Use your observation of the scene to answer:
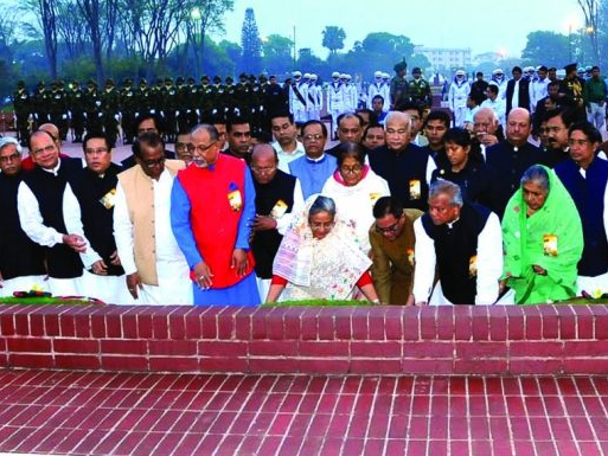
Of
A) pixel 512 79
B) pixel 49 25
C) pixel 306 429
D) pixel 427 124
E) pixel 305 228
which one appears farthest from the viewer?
pixel 49 25

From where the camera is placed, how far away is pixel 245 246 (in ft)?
20.8

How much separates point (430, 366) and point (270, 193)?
244 cm

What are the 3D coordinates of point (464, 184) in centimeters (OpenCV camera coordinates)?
(111, -31, 708)

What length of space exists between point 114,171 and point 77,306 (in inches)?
67.5

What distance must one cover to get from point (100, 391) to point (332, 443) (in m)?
1.34

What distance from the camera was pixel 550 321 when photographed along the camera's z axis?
15.8 ft

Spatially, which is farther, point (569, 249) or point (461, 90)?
point (461, 90)

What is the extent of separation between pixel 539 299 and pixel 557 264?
0.76 ft

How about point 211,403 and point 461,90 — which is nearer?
point 211,403

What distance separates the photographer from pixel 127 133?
2510 centimetres

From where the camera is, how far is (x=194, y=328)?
511cm

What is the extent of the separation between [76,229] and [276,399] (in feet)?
8.68

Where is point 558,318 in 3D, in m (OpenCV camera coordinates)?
(1.21, 0.43, 4.82)

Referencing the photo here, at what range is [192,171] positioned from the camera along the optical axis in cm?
631

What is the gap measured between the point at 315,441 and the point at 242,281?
2480 mm

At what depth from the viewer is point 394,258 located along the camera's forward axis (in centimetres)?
616

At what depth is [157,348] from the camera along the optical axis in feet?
16.9

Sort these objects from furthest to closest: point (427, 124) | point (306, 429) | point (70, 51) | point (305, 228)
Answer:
point (70, 51), point (427, 124), point (305, 228), point (306, 429)

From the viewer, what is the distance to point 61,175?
22.4 ft

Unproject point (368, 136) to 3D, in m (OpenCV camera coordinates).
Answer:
(0.54, -0.77, 8.63)

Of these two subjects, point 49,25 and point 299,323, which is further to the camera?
point 49,25

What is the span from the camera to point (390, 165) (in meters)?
7.56
